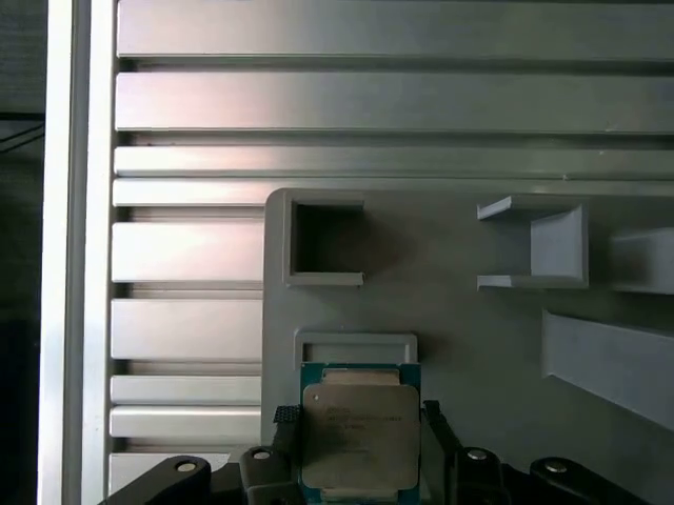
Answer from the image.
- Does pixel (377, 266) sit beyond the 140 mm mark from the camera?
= Yes.
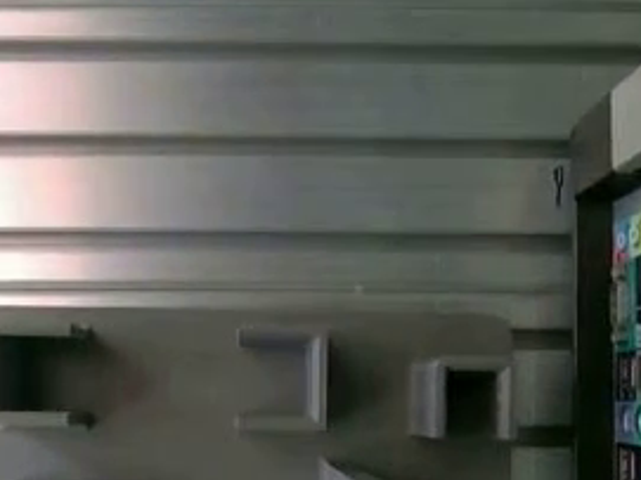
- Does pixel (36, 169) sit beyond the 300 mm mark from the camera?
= Yes.
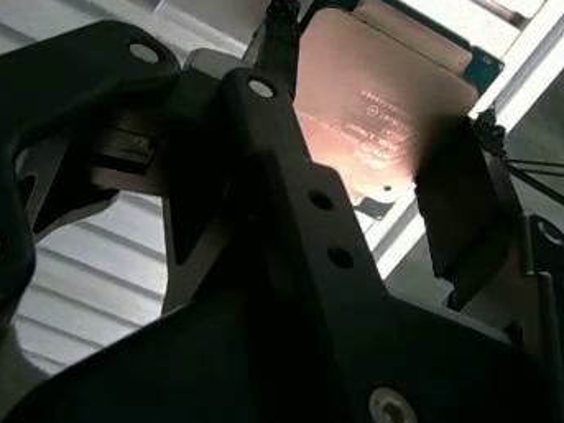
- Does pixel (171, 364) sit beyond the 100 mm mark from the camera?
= No.
